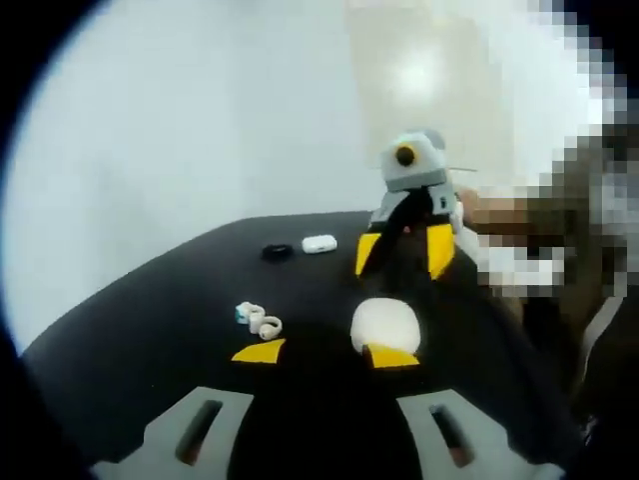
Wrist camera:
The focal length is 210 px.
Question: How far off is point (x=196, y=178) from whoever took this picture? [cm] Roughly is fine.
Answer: 54 centimeters

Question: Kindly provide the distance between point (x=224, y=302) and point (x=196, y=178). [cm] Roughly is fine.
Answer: 51 centimeters

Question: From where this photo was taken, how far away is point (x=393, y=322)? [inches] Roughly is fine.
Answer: 5 inches

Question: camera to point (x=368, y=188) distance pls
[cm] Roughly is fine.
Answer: 68 centimeters

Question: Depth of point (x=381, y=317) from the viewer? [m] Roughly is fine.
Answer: 0.13 meters

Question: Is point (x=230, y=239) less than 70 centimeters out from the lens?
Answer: yep

